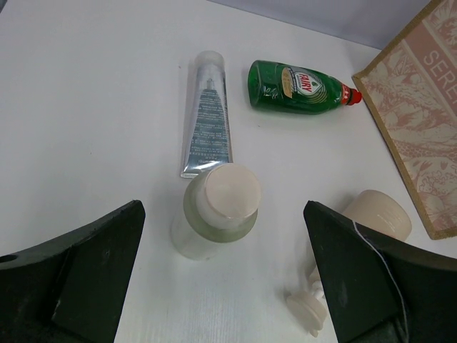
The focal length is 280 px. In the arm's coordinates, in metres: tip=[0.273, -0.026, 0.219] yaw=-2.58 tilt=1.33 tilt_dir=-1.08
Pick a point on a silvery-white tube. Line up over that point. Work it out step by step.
Silvery-white tube: at (208, 146)
Where the gripper would land: (181, 264)
Error right in the image ≈ 0.023 m
Error up in the image ≈ 0.155 m
Image right, in the arm's axes = (cos(yaw), sin(yaw)) = (cos(-2.58), sin(-2.58)) = (-0.846, -0.533)
Image up, in the arm's axes = (-sin(yaw), cos(yaw)) = (0.533, -0.846)
Move = error right * image right + error up * image up = 0.023 * (-0.846, -0.533) + 0.155 * (0.533, -0.846) = (0.063, -0.143) m
Target = tip + move = (0.273, -0.026) + (0.063, -0.143) = (0.336, -0.169) m
Distance to move = sqrt(0.063^2 + (-0.143)^2) = 0.156 m
Lined up to begin with (within 0.02 m)? 0.156 >= 0.02, so no
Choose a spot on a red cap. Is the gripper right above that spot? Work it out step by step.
Red cap: at (355, 98)
Where the gripper would land: (181, 264)
Error right in the image ≈ 0.277 m
Error up in the image ≈ 0.286 m
Image right, in the arm's axes = (cos(yaw), sin(yaw)) = (cos(-2.58), sin(-2.58)) = (-0.846, -0.533)
Image up, in the arm's axes = (-sin(yaw), cos(yaw)) = (0.533, -0.846)
Move = error right * image right + error up * image up = 0.277 * (-0.846, -0.533) + 0.286 * (0.533, -0.846) = (-0.082, -0.390) m
Target = tip + move = (0.273, -0.026) + (-0.082, -0.390) = (0.191, -0.416) m
Distance to move = sqrt((-0.082)^2 + (-0.390)^2) = 0.399 m
Lined up (within 0.02 m)? 0.399 >= 0.02, so no
